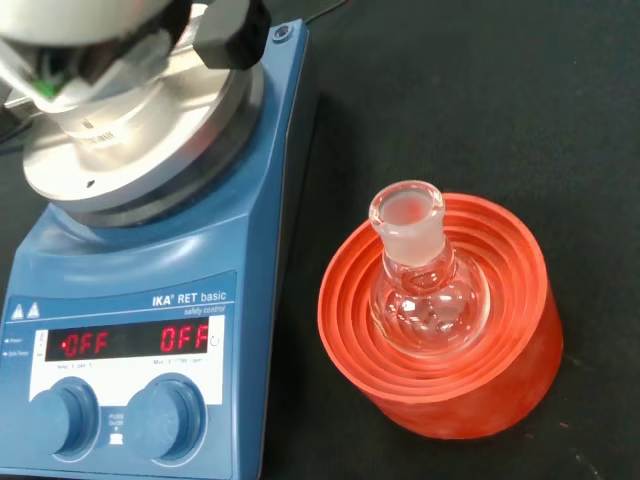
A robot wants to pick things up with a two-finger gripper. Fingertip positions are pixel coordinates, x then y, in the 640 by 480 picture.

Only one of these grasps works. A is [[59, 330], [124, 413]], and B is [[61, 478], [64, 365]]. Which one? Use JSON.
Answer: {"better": "B", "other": "misses"}

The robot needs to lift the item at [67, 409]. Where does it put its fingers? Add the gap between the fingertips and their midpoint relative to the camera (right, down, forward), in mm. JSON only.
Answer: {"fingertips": [[49, 478], [69, 365]], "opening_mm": 53, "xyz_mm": [-127, 88, 299]}

